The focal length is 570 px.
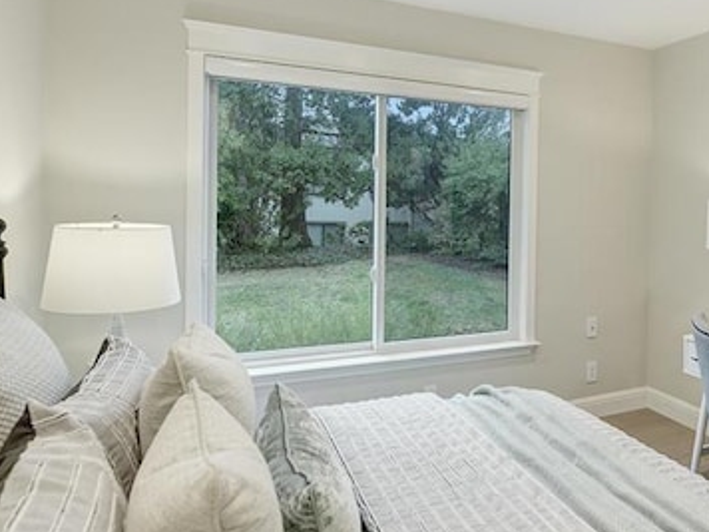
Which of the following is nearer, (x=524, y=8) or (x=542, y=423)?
(x=542, y=423)

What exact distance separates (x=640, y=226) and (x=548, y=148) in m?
0.92

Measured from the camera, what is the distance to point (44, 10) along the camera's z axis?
262 centimetres

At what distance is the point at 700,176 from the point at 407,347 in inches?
82.9

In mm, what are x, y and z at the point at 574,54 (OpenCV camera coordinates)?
(1414, -1358, 3366)

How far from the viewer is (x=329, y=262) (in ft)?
10.5

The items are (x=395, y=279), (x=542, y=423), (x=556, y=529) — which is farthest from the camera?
(x=395, y=279)

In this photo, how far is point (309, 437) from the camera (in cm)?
141

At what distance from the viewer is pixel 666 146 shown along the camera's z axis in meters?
3.44

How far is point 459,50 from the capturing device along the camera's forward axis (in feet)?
10.3

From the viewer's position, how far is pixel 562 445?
1.71 metres

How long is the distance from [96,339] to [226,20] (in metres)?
1.60

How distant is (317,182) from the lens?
10.3 ft

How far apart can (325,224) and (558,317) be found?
1586mm

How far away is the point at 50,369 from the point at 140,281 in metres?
0.61

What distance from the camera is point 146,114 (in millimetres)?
2804

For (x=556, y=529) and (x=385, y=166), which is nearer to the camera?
(x=556, y=529)

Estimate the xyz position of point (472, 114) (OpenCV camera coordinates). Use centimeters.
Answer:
(73, -93, 333)

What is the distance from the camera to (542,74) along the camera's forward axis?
3287 mm

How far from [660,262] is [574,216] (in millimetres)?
713

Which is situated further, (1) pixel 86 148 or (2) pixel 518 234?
(2) pixel 518 234

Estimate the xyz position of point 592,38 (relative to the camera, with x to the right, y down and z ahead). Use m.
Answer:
(1.54, -1.48, 3.37)

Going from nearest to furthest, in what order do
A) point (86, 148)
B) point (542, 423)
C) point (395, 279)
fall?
point (542, 423)
point (86, 148)
point (395, 279)
